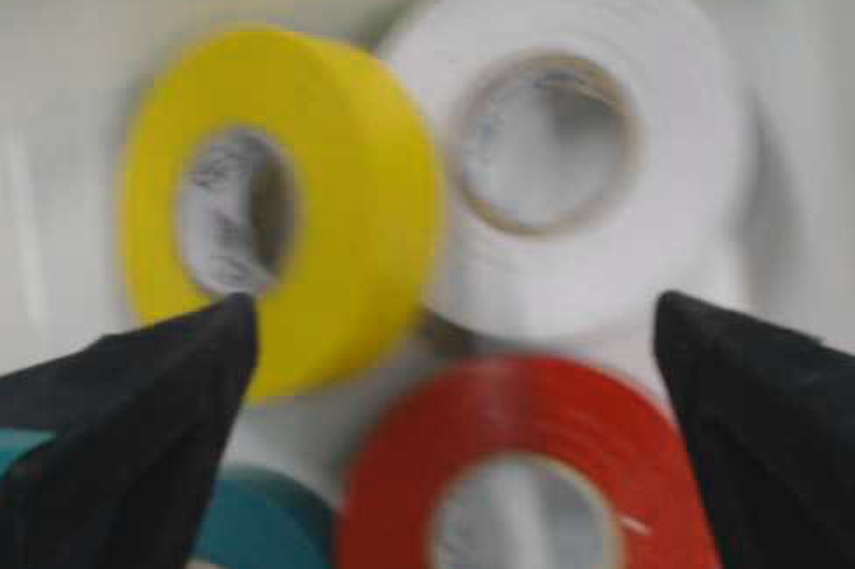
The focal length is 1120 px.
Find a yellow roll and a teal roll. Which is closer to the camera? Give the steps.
Yellow roll: pixel (332, 196), depth ≈ 19.0 cm
Teal roll: pixel (268, 562), depth ≈ 21.6 cm
Compare the depths: 19.0 < 21.6
Closer to the camera: yellow roll
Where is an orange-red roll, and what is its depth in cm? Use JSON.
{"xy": [533, 522], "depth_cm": 22.0}
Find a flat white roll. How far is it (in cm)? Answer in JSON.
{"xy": [612, 196], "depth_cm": 19.6}
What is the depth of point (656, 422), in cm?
19.6
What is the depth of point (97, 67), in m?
0.246
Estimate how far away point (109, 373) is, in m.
0.123
